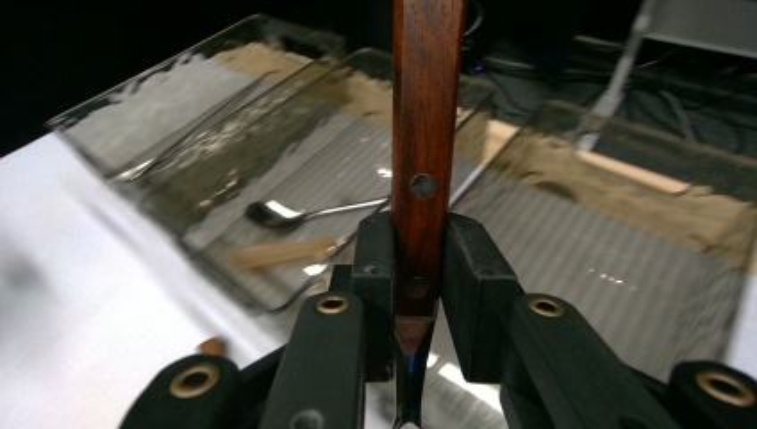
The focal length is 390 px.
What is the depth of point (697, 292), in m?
0.263
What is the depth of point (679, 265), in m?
0.287
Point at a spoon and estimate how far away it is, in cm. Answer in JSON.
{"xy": [268, 213], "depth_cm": 33.9}
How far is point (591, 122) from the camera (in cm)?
30.1
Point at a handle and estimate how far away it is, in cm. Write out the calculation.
Location: (256, 256)
Endpoints: (230, 259), (337, 246)
Span in pixels = √((337 − 230)² + (259 − 246)²) = 108 px
Actual span ≈ 9.0 cm
Distance = focal length × actual span / span in pixels = 390 × 9.0 / 108 = 32.5 cm
